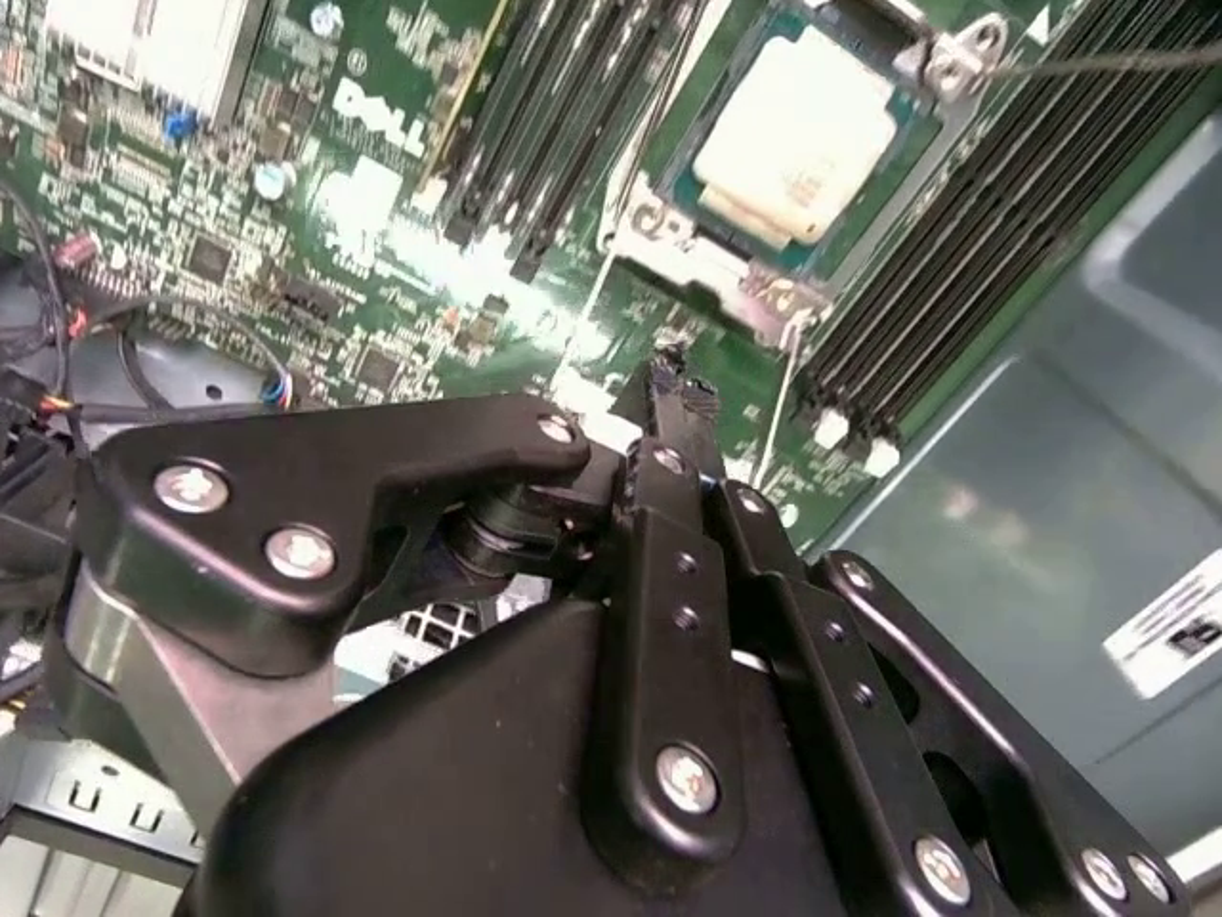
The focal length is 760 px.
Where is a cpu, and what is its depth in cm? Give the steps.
Location: (800, 130)
Edges: (730, 97), (861, 183)
Size in the image = sqrt((861 - 730)^2 + (183 - 97)^2) = 157 px
Real size ≈ 4.2 cm
Distance = focal length * real size / size in the image = 760 * 4.2 / 157 = 20.3 cm
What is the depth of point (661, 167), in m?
0.21
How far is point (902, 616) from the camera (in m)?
0.12
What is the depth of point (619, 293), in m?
0.23
